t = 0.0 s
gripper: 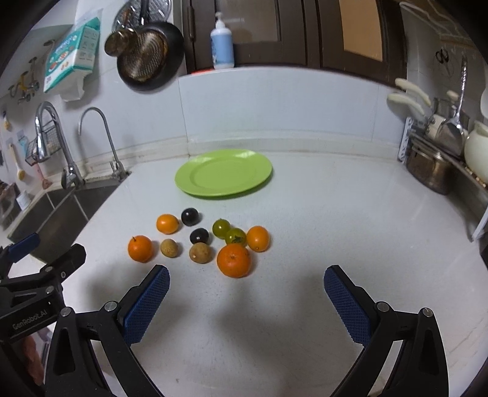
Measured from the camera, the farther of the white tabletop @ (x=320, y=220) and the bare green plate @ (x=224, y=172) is the bare green plate.
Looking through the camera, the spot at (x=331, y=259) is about 23.0 centimetres away.
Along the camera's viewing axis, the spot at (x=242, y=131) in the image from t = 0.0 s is 49.9 centimetres out.
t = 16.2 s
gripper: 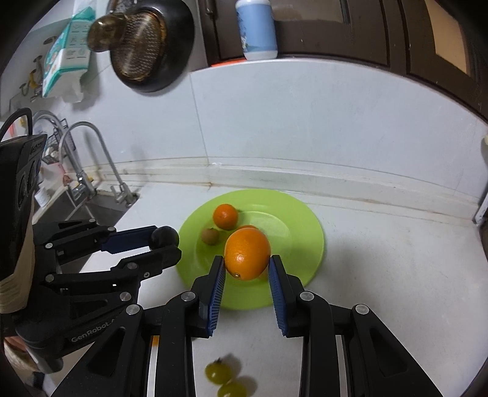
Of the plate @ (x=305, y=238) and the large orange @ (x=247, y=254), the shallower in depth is the large orange.
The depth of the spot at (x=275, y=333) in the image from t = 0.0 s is 16.1 centimetres.
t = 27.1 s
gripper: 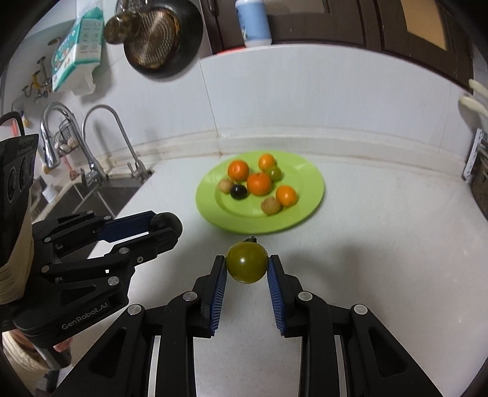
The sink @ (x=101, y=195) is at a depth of 55.6 centimetres.
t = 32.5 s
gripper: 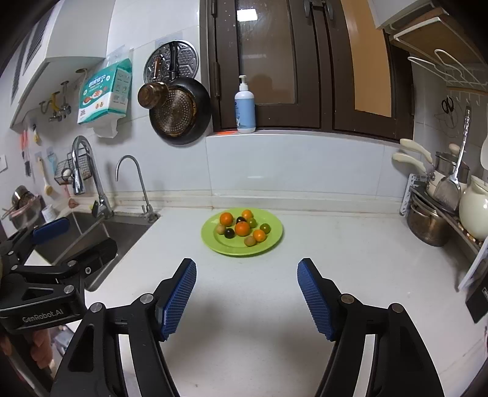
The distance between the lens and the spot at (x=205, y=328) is 26.6 centimetres.
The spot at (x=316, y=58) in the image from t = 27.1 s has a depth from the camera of 25.1 centimetres.
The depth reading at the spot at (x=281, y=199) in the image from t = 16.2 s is 31.6 centimetres.
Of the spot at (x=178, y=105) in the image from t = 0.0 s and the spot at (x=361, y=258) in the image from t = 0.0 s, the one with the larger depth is the spot at (x=178, y=105) in the image from t = 0.0 s.
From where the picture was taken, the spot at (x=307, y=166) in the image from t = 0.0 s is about 44.1 centimetres away.
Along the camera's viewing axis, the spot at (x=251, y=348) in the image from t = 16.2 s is 16.5 centimetres out.
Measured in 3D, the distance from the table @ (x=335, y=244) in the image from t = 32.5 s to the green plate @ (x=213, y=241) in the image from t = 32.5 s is 31.3 centimetres.
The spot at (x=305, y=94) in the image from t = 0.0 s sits 41.9 centimetres from the camera.
